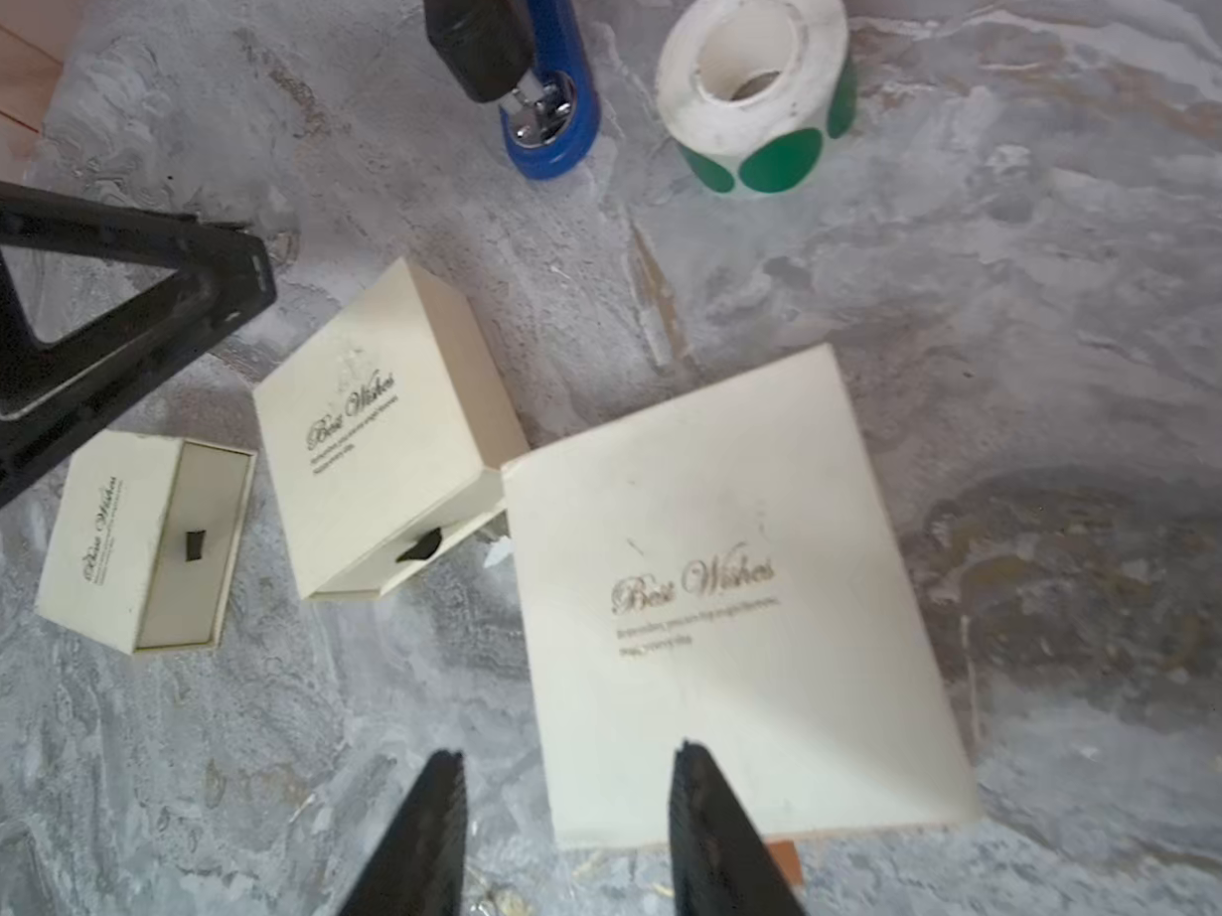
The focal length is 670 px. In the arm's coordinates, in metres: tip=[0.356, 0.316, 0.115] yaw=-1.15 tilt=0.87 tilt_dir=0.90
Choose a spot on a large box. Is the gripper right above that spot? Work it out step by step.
Large box: pixel (721, 583)
Where the gripper would land: (716, 728)
Gap right in the image ≈ 0.003 m
Gap up in the image ≈ 0.029 m
Image right, in the arm's axes = (cos(yaw), sin(yaw)) = (cos(-1.15), sin(-1.15)) = (0.408, -0.913)
Image up, in the arm's axes = (-sin(yaw), cos(yaw)) = (0.913, 0.408)
Move = gap right × image right + gap up × image up = 0.003 × (0.408, -0.913) + 0.029 × (0.913, 0.408) = (0.028, 0.009) m
New position = tip + move = (0.356, 0.316) + (0.028, 0.009) = (0.384, 0.325) m
Length of the move = √(0.028² + 0.009²) = 0.029 m
Lined up (within 0.02 m)? 0.029 ≥ 0.02, so no
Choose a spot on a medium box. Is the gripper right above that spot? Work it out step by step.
Medium box: pixel (381, 439)
Where the gripper would land: (716, 728)
Gap right in the image ≈ -0.107 m
Gap up in the image ≈ 0.073 m
Image right, in the arm's axes = (cos(yaw), sin(yaw)) = (cos(-1.15), sin(-1.15)) = (0.408, -0.913)
Image up, in the arm's axes = (-sin(yaw), cos(yaw)) = (0.913, 0.408)
Move = gap right × image right + gap up × image up = -0.107 × (0.408, -0.913) + 0.073 × (0.913, 0.408) = (0.023, 0.127) m
New position = tip + move = (0.356, 0.316) + (0.023, 0.127) = (0.379, 0.443) m
Length of the move = √(0.023² + 0.127²) = 0.129 m
Lined up (within 0.02 m)? 0.129 ≥ 0.02, so no
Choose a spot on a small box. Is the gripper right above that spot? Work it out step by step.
Small box: pixel (112, 532)
Where the gripper would land: (716, 728)
Gap right in the image ≈ -0.251 m
Gap up in the image ≈ 0.052 m
Image right, in the arm's axes = (cos(yaw), sin(yaw)) = (cos(-1.15), sin(-1.15)) = (0.408, -0.913)
Image up, in the arm's axes = (-sin(yaw), cos(yaw)) = (0.913, 0.408)
Move = gap right × image right + gap up × image up = -0.251 × (0.408, -0.913) + 0.052 × (0.913, 0.408) = (-0.055, 0.250) m
New position = tip + move = (0.356, 0.316) + (-0.055, 0.250) = (0.301, 0.566) m
Length of the move = √((-0.055)² + 0.250²) = 0.256 m
Lined up (within 0.02 m)? 0.256 ≥ 0.02, so no
